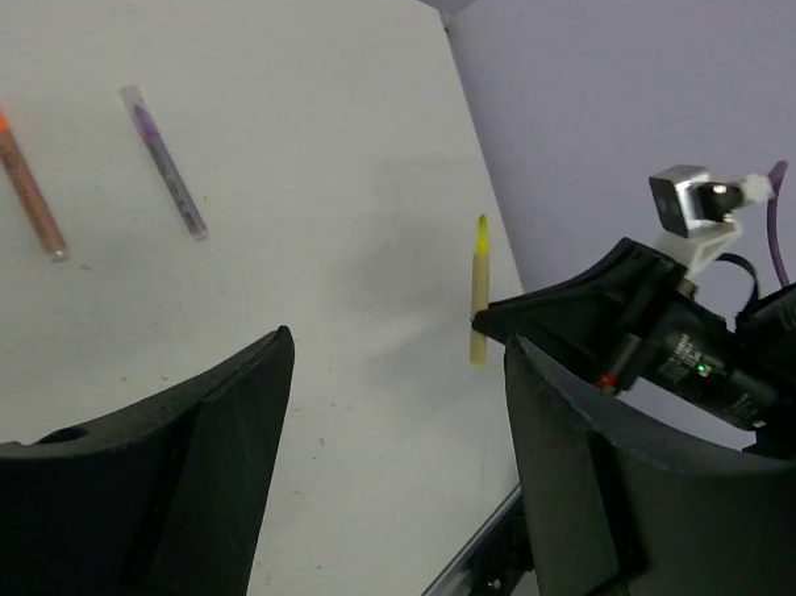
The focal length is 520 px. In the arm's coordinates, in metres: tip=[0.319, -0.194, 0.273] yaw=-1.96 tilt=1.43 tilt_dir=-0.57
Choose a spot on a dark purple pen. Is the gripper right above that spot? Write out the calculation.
Dark purple pen: at (129, 95)
Where the gripper would land: (68, 435)
Offset right in the picture ~ -0.032 m (measured parallel to the ground, though from here the point appears right of the landing spot)
Offset up in the picture ~ 0.239 m
Picture right, in the arm's axes = (cos(yaw), sin(yaw)) = (cos(-1.96), sin(-1.96)) = (-0.379, -0.925)
Picture up, in the arm's axes = (-sin(yaw), cos(yaw)) = (0.925, -0.379)
Move = offset right * picture right + offset up * picture up = -0.032 * (-0.379, -0.925) + 0.239 * (0.925, -0.379) = (0.233, -0.061) m
Target = tip + move = (0.319, -0.194) + (0.233, -0.061) = (0.552, -0.255) m
Distance to move = sqrt(0.233**2 + (-0.061)**2) = 0.241 m
Lined up (within 0.02 m)? 0.241 >= 0.02, so no
